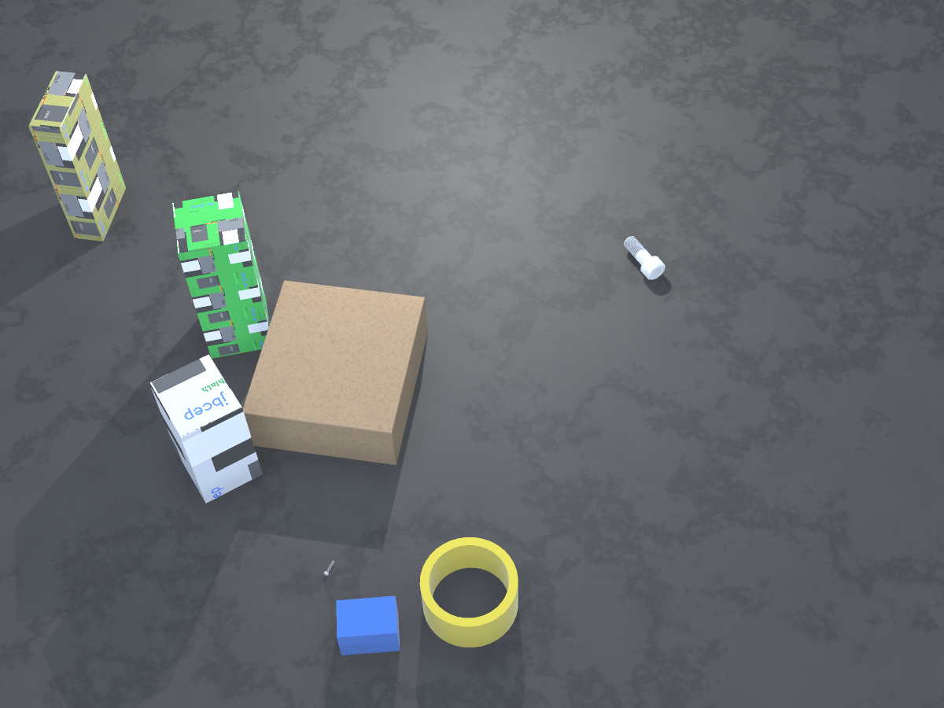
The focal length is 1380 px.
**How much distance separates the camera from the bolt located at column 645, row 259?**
roughly 5.1 ft

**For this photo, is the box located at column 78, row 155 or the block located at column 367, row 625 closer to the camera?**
the block

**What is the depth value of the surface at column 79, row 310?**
roughly 5.1 ft

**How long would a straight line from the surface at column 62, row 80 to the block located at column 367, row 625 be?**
roughly 2.3 ft

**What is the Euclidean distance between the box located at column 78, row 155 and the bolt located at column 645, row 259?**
roughly 2.1 ft

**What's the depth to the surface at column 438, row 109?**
roughly 5.7 ft

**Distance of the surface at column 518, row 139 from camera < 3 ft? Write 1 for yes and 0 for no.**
0

